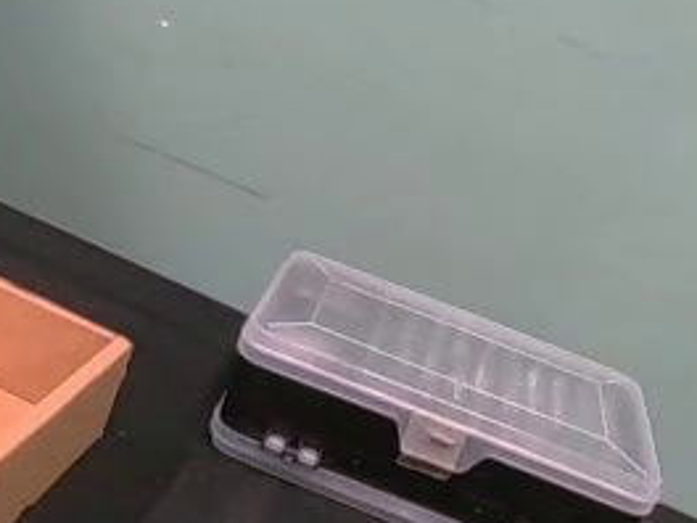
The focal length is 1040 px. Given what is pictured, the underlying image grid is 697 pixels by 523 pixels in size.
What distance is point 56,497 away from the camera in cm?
32.2

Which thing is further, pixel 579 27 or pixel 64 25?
pixel 64 25

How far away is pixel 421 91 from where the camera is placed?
0.698 meters

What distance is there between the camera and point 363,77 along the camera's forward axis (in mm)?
706

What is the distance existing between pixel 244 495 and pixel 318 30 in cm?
41.7

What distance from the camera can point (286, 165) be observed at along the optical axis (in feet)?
2.427

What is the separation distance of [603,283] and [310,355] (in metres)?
0.389

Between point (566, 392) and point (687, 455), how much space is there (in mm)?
362

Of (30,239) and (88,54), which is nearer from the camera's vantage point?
(30,239)

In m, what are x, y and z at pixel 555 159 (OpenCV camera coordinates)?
(0.132, -0.065, 0.689)

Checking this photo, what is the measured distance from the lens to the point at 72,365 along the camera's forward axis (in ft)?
1.153

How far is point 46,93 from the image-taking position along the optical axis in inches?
30.38

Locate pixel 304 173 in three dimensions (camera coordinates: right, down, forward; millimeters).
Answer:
(-32, -61, 737)

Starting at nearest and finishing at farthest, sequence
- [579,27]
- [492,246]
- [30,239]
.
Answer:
[30,239], [579,27], [492,246]

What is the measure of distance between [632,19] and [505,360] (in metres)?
0.319

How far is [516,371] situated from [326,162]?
1.154ft

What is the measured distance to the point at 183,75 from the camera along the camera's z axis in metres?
0.738

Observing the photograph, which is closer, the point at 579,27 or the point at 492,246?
the point at 579,27

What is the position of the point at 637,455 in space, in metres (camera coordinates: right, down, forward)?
(0.104, 0.071, 0.382)

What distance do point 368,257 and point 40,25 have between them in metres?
0.294

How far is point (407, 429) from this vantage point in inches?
14.16

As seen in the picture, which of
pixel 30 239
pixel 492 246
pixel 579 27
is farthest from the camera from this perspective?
pixel 492 246

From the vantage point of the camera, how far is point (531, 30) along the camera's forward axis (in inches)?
26.28
